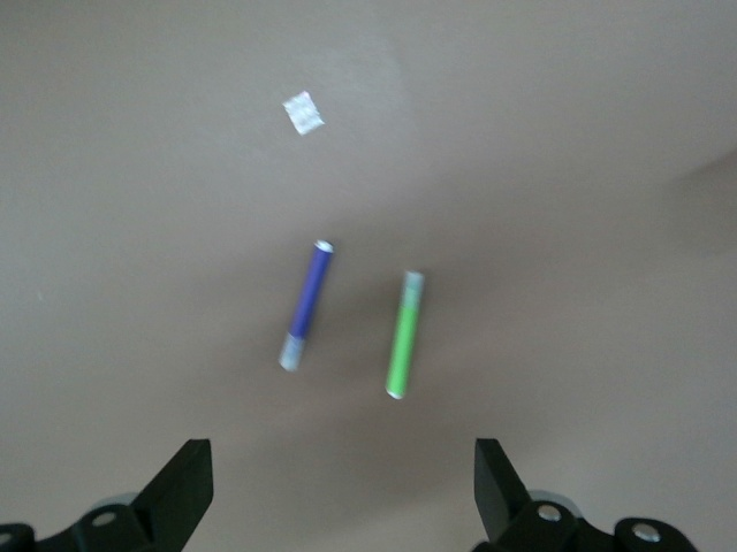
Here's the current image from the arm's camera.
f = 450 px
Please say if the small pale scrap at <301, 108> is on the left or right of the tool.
left
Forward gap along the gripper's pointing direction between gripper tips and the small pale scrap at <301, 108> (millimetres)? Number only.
239
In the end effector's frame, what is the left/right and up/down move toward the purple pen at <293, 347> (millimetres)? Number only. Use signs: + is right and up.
[-69, -29]
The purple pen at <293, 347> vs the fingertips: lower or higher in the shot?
Higher.
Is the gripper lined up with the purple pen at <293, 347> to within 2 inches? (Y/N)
N.
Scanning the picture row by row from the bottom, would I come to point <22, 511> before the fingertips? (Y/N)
Y.
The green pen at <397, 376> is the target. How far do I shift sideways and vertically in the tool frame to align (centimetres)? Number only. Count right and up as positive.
[3.6, -5.9]
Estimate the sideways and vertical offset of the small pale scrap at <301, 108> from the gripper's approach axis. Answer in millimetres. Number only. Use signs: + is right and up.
[-52, 192]
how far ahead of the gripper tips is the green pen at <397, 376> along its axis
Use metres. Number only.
0.283
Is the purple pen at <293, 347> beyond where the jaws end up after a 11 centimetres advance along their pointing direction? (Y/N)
Y.
